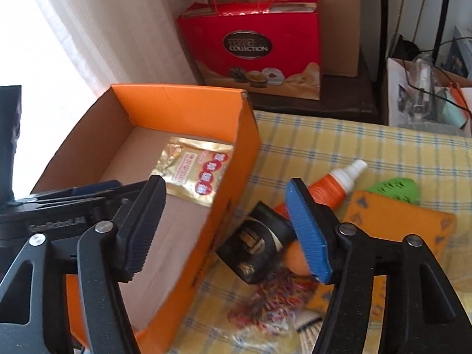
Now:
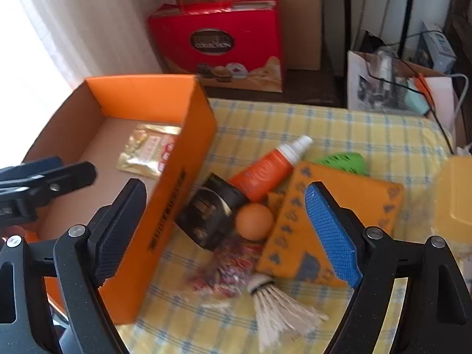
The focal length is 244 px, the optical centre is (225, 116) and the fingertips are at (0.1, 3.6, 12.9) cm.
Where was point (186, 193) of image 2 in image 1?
[229, 220]
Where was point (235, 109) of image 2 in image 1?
[280, 124]
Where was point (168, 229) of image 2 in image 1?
[209, 261]
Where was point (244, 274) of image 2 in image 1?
[293, 312]
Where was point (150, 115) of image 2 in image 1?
[186, 129]
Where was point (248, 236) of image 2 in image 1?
[297, 270]
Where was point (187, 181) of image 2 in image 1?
[231, 208]
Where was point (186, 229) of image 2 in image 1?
[230, 264]
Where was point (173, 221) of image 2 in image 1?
[215, 252]
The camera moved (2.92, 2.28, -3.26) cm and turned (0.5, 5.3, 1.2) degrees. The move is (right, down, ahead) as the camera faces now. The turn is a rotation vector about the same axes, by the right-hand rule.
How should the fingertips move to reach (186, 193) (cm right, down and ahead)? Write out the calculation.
Same point in image 1: (229, 220)
Lens distortion: too large to triangulate
Depth by eye ≈ 26.8 cm
Right of the camera ≈ -4.5 cm
Down from the camera ≈ 8.8 cm
Offset = (right, down, depth) - fingertips = (-4.5, 8.8, 26.8) - (0.1, 3.6, 12.9) = (-4.6, 5.2, 13.9) cm
If I closed now, would that point be between the fingertips? no
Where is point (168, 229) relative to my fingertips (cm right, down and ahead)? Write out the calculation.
Same point in image 1: (209, 261)
Lens distortion: too large to triangulate
Depth by eye ≈ 23.5 cm
Right of the camera ≈ -6.2 cm
Down from the camera ≈ 12.1 cm
Offset = (right, down, depth) - fingertips = (-6.2, 12.1, 23.5) - (0.1, 3.6, 12.9) = (-6.3, 8.5, 10.6) cm
If I closed now, would that point be between the fingertips? no
